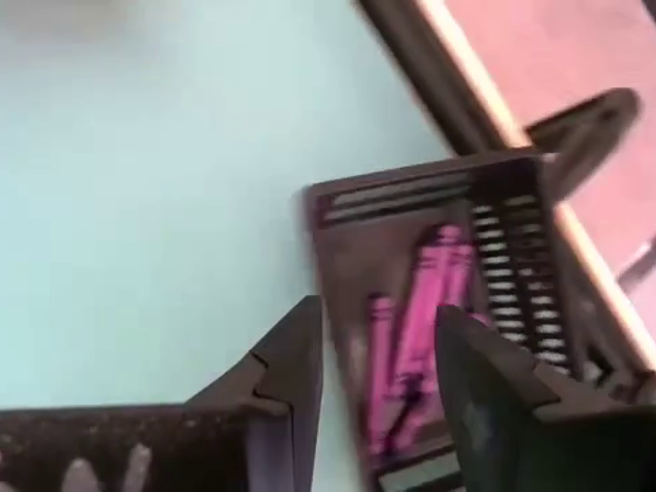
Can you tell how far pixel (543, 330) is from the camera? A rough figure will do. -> around 21cm
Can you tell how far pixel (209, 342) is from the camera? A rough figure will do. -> around 22cm
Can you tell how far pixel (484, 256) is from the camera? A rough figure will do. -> around 23cm
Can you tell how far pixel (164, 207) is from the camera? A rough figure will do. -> around 22cm
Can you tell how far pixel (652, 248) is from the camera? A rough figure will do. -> around 114cm
